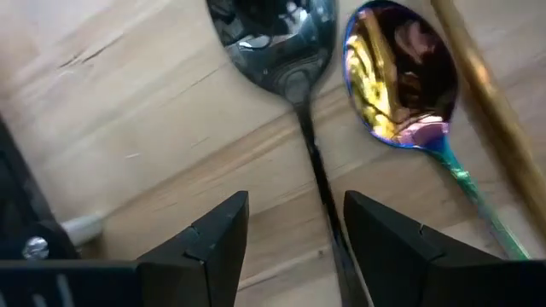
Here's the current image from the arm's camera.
Input: From the camera, how far is the iridescent pink-purple spoon located at column 397, row 77? Measure in millimetres. Digits only.
Output: 97
Input: For this frame, decide whether the end effector is aligned with the iridescent pink-purple spoon located at column 397, row 77 to within 41 mm. Write 1 for yes and 0 for no.
Output: 0
Input: right of the claw: the black spoon located at column 273, row 34? Write 1 for yes and 0 for no.
Output: 0
Input: is it lined up with the gold handle located at column 486, row 94 within 32 mm or not
Write 1 for yes and 0 for no.
Output: 0
Input: Up or down, and how much, to bring the fingers in line with the black spoon located at column 273, row 34 in the wrist camera picture? Measure in millimetres. Digits only. Use signs: + is down.
Output: -63
Input: Tell me how much farther the gripper must advance to line up with the black spoon located at column 273, row 34. Measure in millimetres. Digits only.
Output: 15
